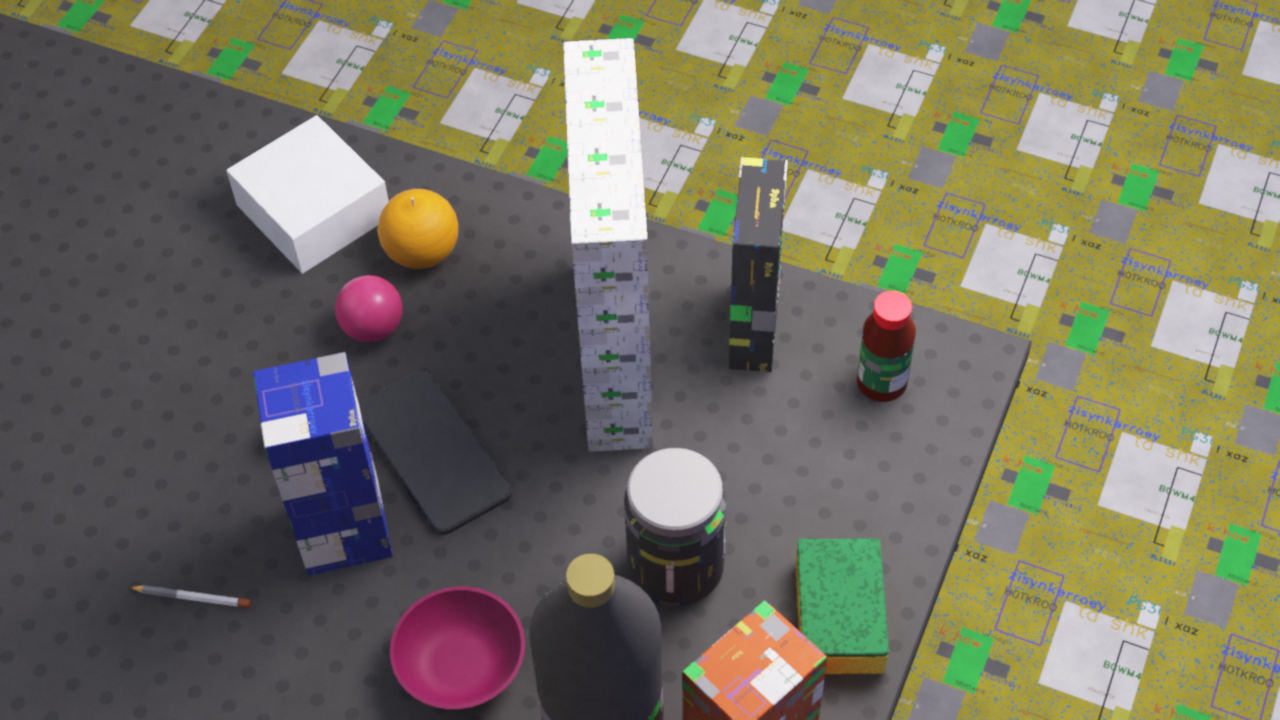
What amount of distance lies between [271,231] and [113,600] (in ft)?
1.234

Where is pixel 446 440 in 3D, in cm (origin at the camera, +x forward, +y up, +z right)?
(163.7, -6.8, -16.4)

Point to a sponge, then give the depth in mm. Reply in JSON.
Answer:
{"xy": [843, 603], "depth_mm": 1509}

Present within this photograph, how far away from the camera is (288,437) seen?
141.7cm

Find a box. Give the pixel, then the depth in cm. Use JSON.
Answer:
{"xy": [609, 242], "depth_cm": 140.3}

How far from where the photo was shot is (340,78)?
286.9 cm

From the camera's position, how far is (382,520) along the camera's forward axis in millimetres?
1533

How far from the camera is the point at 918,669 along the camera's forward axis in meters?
2.302

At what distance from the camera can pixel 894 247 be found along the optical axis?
2665 mm

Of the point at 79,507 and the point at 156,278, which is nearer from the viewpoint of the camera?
the point at 79,507

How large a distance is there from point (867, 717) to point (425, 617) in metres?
0.356

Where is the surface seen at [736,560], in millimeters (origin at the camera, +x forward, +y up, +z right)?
(1575, -164, 79)

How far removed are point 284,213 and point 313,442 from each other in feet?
1.209

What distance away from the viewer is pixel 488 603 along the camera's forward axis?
1531mm

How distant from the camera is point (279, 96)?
112.23 inches

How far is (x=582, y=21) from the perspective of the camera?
2.925 meters

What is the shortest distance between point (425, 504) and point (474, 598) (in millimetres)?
108

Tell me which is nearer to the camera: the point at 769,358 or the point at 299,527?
the point at 299,527

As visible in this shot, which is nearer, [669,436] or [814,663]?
[814,663]
